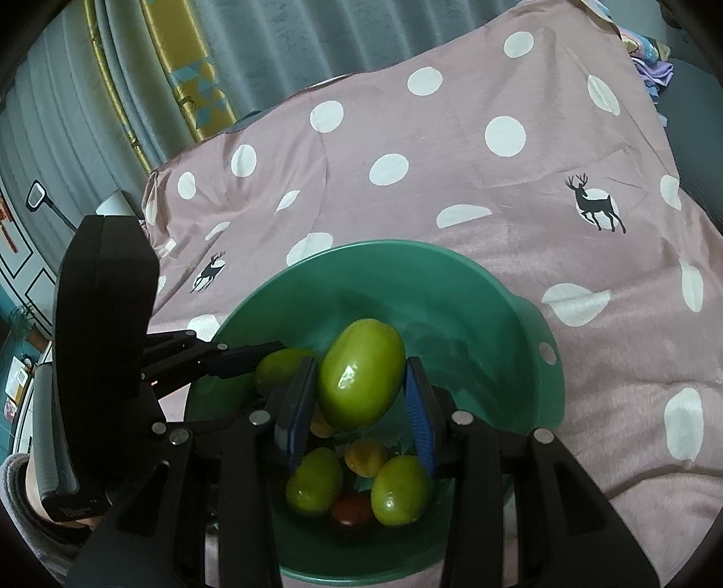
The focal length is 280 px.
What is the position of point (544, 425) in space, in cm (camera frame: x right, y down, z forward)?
(7.0, 5.0, 8.2)

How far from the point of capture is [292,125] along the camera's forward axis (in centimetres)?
46.4

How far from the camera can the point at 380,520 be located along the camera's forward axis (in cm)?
11.5

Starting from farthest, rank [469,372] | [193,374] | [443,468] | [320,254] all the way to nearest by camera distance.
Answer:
[320,254] → [469,372] → [193,374] → [443,468]

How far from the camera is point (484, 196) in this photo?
0.327 meters

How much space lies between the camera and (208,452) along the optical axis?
60 mm

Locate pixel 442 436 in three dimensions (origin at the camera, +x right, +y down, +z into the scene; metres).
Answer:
(0.022, 0.040, 0.069)

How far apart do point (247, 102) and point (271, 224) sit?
66.0cm

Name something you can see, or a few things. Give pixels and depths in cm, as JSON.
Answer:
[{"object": "pink polka-dot cloth", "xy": [452, 158], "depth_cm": 38.4}]

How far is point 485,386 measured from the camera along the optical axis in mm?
159

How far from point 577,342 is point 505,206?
199mm

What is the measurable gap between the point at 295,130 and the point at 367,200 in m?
0.238

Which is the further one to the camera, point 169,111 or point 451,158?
point 169,111

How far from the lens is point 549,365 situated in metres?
0.098

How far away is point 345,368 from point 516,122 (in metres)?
0.433

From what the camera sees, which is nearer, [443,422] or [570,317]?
[443,422]

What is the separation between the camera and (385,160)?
430mm

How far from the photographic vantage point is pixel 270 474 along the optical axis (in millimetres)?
63
